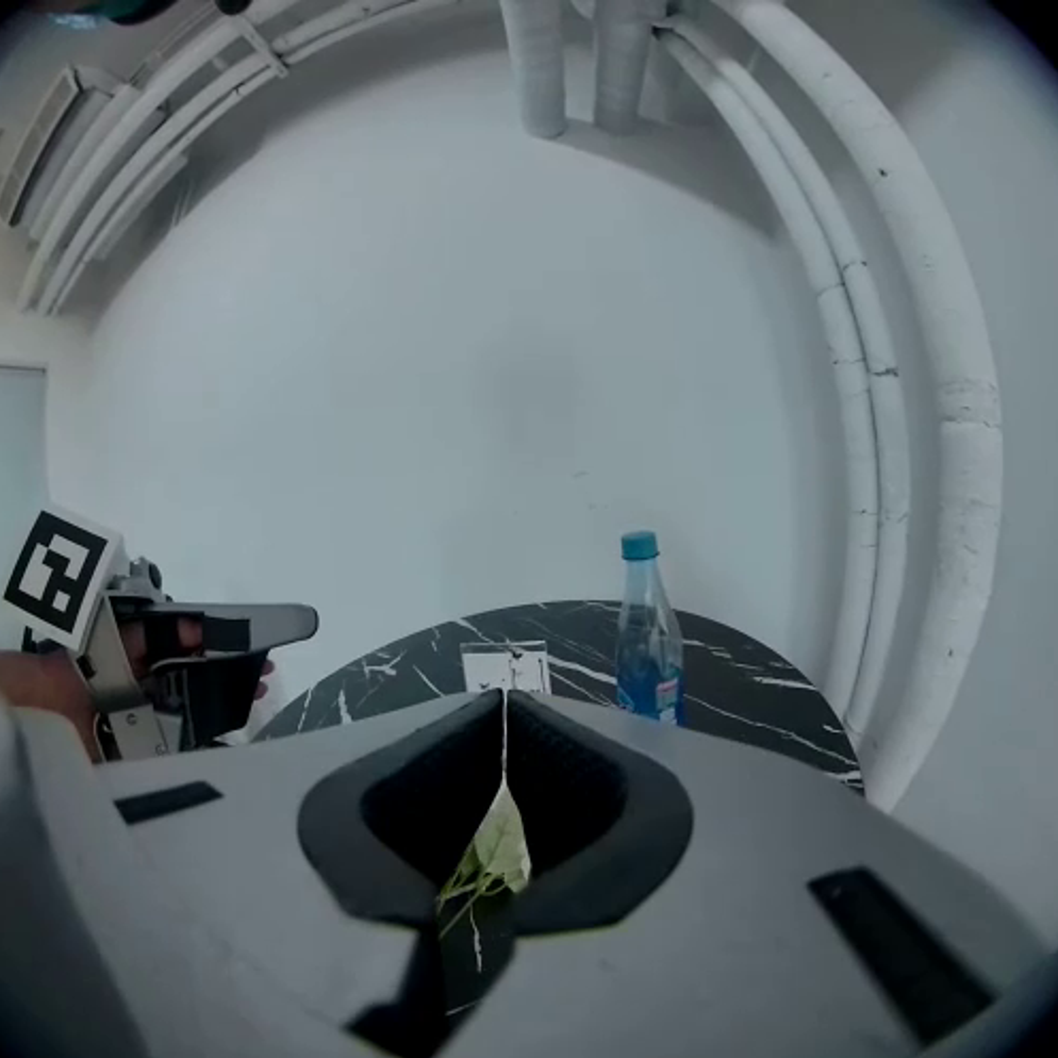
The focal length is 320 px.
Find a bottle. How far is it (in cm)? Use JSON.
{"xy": [643, 633], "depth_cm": 26.2}
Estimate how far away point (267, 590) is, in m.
0.903
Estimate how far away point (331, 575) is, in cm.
84.1
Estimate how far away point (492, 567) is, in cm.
75.5
